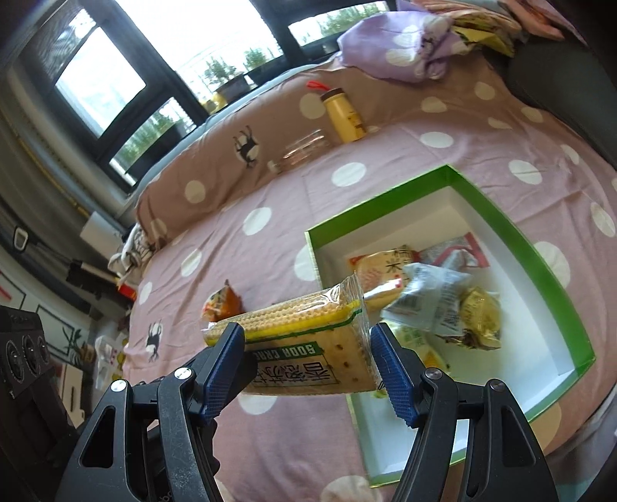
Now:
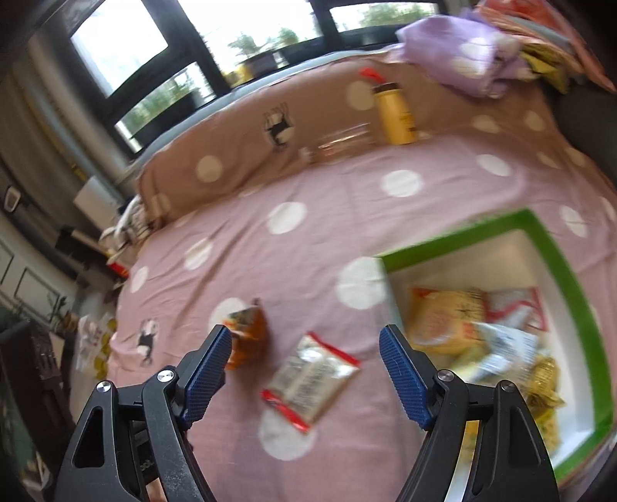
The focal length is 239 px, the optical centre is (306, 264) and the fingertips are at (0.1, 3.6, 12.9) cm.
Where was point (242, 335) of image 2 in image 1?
[218, 311]
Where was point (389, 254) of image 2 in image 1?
[314, 228]
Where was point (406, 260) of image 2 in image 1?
[333, 232]
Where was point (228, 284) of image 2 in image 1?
[214, 281]
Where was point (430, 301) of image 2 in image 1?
[360, 264]
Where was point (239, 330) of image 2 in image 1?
[217, 308]
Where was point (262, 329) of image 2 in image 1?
[234, 305]
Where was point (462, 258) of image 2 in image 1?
[389, 223]
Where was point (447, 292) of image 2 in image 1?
[376, 253]
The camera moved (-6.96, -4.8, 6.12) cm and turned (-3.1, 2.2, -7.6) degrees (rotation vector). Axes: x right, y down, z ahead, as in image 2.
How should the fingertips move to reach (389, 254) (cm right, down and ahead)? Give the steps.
Match in image 1: (314, 228)
Lens distortion: small
Without the rotation = (314, 228) rotated by (3.1, -2.2, 7.6) degrees = (310, 216)
Parallax in x = 310 - 389 = -79 px
Pixels from centre = 310 - 306 = 4 px
Depth = (focal length * move right - pixels from centre * move ahead) / parallax = (239 * (-6.96) - 4 * 6.12) / (-79) = (-1663.44 - 24.48) / (-79) = -1687.92 / (-79) = 21.4 cm
Right of the camera: about 7.7 cm
Down from the camera: about -0.9 cm
Offset = (right, down, depth) - fingertips = (7.7, -0.9, 21.4) - (0.1, 3.6, 12.9) = (7.6, -4.5, 8.5) cm
Is that point where the fingertips would close? no
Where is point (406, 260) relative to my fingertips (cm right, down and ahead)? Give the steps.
Match in image 1: (333, 232)
Lens distortion: small
Without the rotation = (333, 232) rotated by (3.1, -2.2, 7.6) degrees = (329, 222)
Parallax in x = 329 - 406 = -77 px
Pixels from centre = 329 - 306 = 23 px
Depth = (focal length * move right - pixels from centre * move ahead) / parallax = (239 * (-6.96) - 23 * 6.12) / (-77) = (-1663.44 - 140.76) / (-77) = -1804.2 / (-77) = 23.4 cm
Right of the camera: about 10.5 cm
Down from the camera: about -0.5 cm
Offset = (right, down, depth) - fingertips = (10.5, -0.5, 23.4) - (0.1, 3.6, 12.9) = (10.4, -4.1, 10.5) cm
Is that point where the fingertips would close? no
